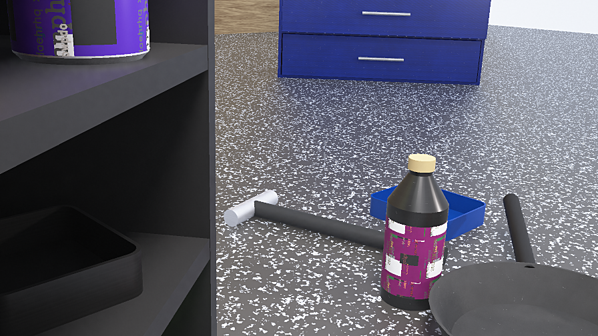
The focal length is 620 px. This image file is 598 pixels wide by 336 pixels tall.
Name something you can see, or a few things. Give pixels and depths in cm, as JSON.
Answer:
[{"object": "hammer", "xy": [304, 221], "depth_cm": 90.4}, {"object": "bottle", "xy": [414, 237], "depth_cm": 67.8}]

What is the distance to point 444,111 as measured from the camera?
5.856 feet

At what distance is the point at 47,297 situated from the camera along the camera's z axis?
1.128 feet

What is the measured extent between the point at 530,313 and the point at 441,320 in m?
0.13

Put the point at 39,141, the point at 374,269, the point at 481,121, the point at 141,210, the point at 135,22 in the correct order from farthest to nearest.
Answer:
the point at 481,121, the point at 374,269, the point at 141,210, the point at 135,22, the point at 39,141

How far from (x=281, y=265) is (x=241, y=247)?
0.249ft

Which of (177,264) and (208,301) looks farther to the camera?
(208,301)

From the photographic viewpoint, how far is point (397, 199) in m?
0.69

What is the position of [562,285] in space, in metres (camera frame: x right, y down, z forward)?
(0.305, 0.136, 0.713)

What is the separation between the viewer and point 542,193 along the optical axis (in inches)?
43.86

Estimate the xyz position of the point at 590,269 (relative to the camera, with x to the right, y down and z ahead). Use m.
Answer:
(0.388, 0.136, 0.822)

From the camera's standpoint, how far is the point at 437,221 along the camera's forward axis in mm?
676

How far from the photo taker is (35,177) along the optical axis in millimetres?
482

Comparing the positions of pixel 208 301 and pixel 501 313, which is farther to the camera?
pixel 501 313

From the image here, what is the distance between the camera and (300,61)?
2.25 m

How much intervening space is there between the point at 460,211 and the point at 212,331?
60.0 centimetres

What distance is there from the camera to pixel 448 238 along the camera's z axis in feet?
2.94

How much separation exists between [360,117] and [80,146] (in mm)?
1260
